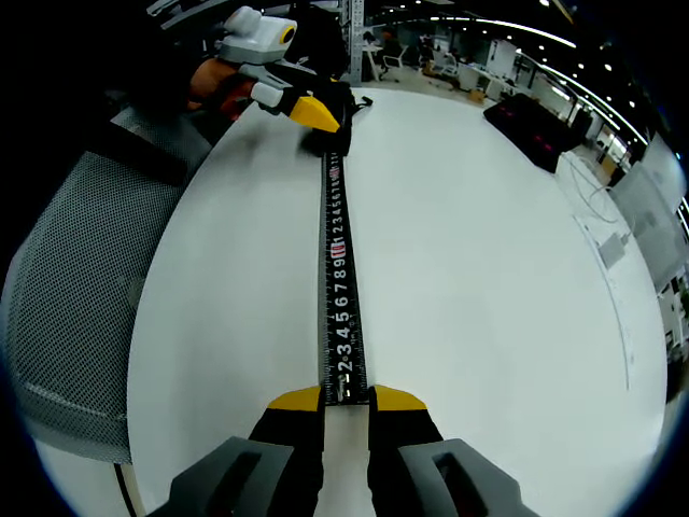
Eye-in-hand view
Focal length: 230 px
Give the 3D distance separating the spot at <374, 373> and the spot at <495, 140>. In cm, please. Answer in JSON. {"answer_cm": 42.9}
Give the 3D distance separating the spot at <374, 366> and the spot at <502, 229>. In cm, please. Answer in JSON. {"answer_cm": 18.2}
Give the 3D distance separating the spot at <345, 264> and the spot at <501, 311>. In cm, please. Answer in JSON. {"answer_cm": 12.8}
